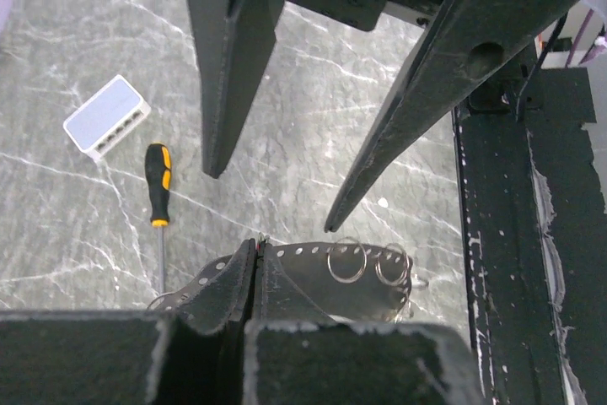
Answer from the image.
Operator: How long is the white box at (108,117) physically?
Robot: 4.1 inches
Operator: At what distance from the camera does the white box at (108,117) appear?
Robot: 18.4 inches
